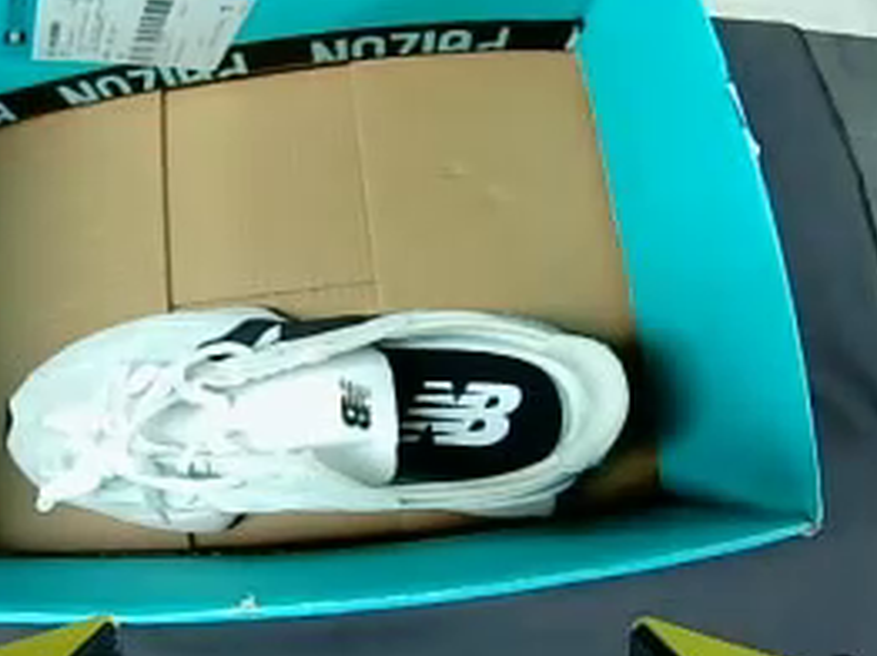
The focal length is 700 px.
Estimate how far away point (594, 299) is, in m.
0.37
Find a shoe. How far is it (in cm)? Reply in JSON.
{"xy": [189, 420], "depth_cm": 28.8}
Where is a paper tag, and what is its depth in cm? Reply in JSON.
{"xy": [95, 18], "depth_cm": 30.5}
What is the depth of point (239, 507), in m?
0.29
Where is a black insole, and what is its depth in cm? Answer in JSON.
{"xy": [480, 413], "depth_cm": 31.8}
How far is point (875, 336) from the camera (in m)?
0.37
